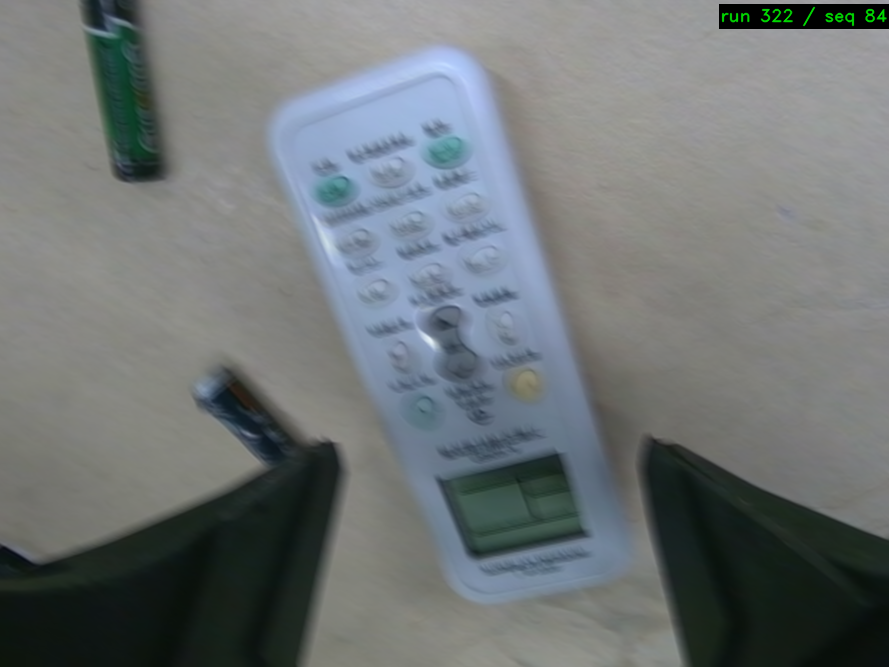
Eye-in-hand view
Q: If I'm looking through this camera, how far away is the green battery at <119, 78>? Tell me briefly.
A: Close to 14.1 cm.
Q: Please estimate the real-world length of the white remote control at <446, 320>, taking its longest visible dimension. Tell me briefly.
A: 12.9 cm, roughly.
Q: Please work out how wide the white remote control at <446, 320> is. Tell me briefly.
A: Close to 4.8 cm.
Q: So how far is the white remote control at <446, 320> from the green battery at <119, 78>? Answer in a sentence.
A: My estimate is 9.4 cm.
